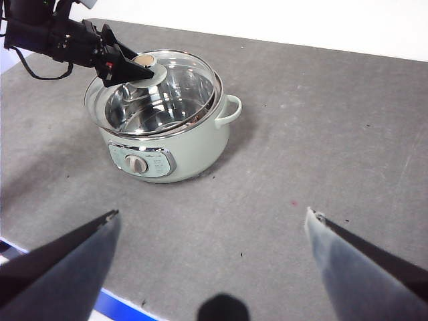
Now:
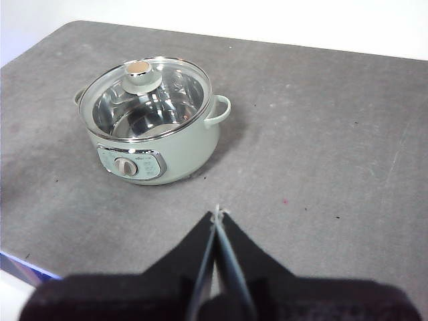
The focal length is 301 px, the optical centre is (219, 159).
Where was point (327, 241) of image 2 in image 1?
hidden
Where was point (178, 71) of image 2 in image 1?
[190, 71]
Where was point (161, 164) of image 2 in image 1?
[171, 162]
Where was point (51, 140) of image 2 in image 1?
[63, 136]
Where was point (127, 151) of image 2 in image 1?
[137, 149]
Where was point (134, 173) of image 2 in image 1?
[144, 171]
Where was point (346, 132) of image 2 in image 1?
[357, 134]
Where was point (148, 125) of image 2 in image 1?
[159, 123]
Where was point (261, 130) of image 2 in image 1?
[271, 131]
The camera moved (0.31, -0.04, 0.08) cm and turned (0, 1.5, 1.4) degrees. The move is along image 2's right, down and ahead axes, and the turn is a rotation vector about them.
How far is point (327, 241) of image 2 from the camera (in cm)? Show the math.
In image 1: hidden, so can't triangulate
Estimated depth ≈ 47.8 cm
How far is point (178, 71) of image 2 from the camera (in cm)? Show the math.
In image 1: (190, 71)
Lens distortion: small
Without the rotation = (190, 71) rotated by (0, -1.5, -1.4) degrees = (180, 72)
Shift in x = 180 − 178 = 2 px, too small to triangulate
Estimated depth ≈ 57.9 cm
